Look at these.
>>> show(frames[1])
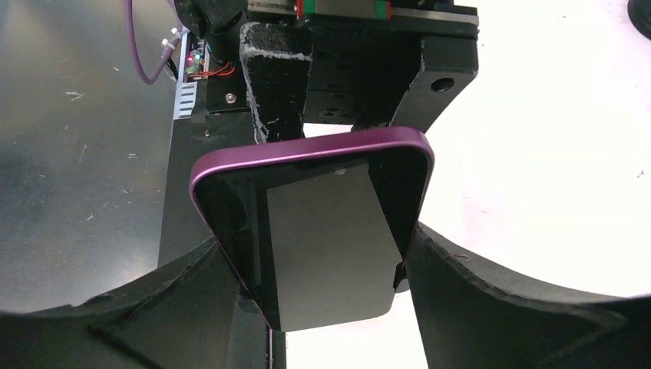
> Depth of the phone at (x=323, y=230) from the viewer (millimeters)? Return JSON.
{"estimate_mm": 109}
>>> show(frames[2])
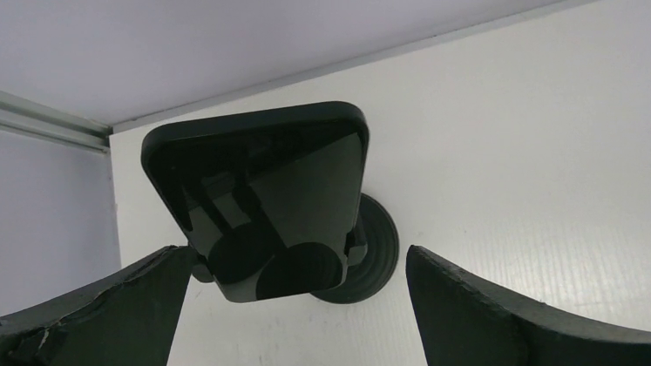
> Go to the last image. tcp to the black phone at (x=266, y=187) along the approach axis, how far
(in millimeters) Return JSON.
{"estimate_mm": 9}
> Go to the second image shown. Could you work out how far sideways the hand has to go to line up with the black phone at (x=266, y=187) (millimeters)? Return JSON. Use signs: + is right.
{"right_mm": -10}
